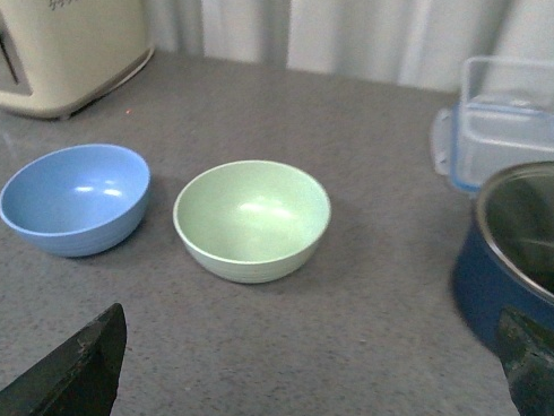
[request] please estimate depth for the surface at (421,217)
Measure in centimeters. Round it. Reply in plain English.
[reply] The surface at (421,217) lies at roughly 47 cm from the camera.
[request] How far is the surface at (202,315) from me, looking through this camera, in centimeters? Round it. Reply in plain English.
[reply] The range from the camera to the surface at (202,315) is 37 cm.
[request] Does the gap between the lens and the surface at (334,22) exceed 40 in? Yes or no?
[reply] no
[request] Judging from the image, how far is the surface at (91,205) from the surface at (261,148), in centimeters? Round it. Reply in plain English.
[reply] Going straight from the surface at (91,205) to the surface at (261,148) covers 21 cm.
